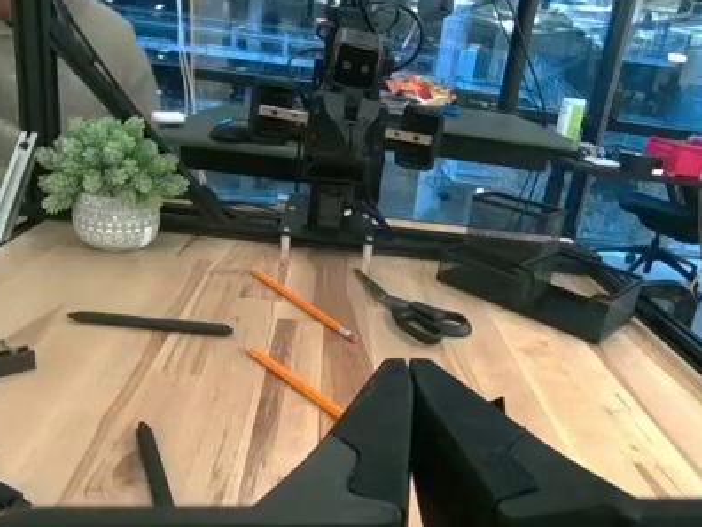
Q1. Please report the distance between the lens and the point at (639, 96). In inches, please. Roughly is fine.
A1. about 139 inches

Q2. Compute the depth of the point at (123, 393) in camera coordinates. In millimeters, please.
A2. about 401 millimeters

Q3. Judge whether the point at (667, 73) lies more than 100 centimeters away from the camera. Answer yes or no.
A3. yes

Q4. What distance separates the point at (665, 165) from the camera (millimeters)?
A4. about 2399 millimeters

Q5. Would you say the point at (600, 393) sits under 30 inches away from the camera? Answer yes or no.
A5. yes

